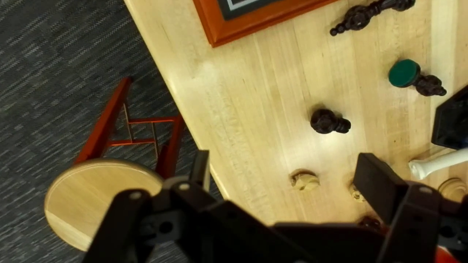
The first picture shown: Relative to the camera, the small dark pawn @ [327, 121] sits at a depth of 27.0cm.
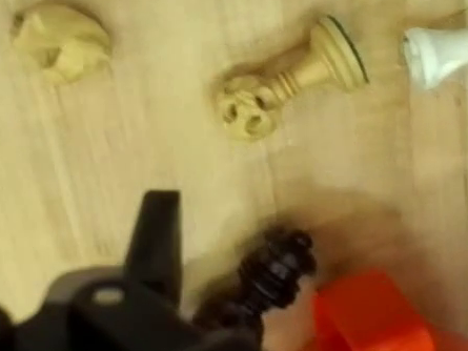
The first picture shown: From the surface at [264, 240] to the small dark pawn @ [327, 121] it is 21.5cm.
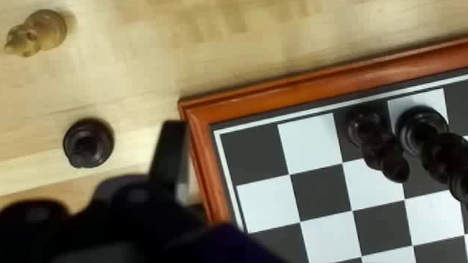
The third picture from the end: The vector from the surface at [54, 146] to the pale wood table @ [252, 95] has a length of 137.7cm.
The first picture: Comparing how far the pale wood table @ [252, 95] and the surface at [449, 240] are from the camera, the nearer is the surface at [449, 240].
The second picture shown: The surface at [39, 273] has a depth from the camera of 31.5cm.
